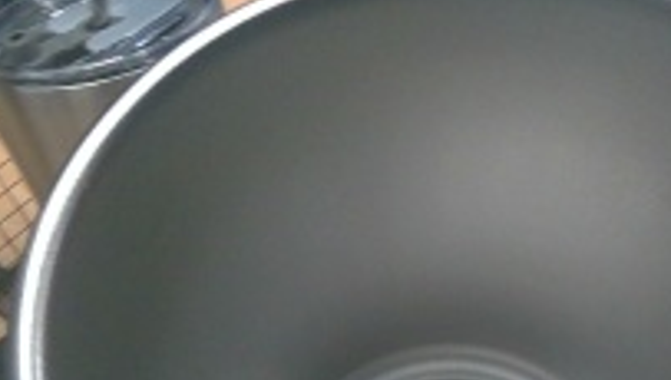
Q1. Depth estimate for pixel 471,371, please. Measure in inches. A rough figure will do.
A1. 5

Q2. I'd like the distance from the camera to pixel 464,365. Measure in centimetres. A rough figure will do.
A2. 12

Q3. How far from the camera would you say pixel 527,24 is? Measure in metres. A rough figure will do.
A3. 0.09

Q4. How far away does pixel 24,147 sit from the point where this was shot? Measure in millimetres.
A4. 251

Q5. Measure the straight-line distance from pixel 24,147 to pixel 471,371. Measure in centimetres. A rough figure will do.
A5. 19

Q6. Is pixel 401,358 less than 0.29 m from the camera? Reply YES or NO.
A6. YES

